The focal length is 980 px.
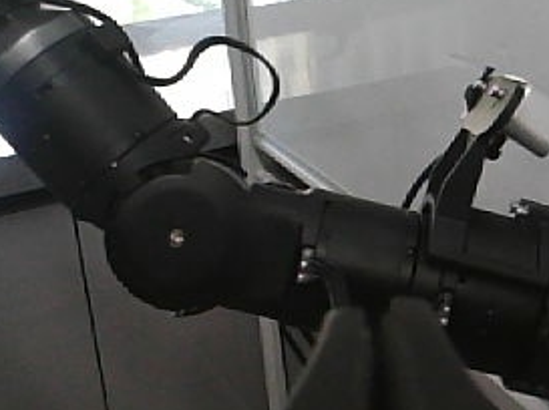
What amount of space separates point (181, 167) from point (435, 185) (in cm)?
9.9

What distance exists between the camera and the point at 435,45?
1.983 feet

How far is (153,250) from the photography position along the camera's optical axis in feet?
1.204

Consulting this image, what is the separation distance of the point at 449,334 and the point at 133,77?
15.6 cm

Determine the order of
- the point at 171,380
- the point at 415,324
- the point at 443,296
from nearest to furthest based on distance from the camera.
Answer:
the point at 415,324
the point at 443,296
the point at 171,380

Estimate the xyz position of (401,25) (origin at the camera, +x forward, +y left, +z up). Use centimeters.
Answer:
(64.4, -8.4, 12.0)

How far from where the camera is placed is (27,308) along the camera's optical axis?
1.044 meters

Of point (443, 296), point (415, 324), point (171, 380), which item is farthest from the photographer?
point (171, 380)

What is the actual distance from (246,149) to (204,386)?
0.282 m

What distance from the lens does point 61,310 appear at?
1058 millimetres

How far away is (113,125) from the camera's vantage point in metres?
0.372

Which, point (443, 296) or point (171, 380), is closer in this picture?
point (443, 296)

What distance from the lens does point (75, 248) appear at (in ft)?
3.426

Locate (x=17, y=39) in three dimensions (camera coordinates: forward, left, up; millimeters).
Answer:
(375, 95, 62)

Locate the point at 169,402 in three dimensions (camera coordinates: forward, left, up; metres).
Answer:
(1.133, 0.112, -0.216)

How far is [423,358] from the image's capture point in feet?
0.319

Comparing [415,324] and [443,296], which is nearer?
[415,324]

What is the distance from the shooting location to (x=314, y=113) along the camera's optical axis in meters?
0.841

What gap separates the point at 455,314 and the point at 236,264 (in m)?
0.085

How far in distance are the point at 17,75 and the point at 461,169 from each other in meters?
0.169

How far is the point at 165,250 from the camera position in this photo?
367mm
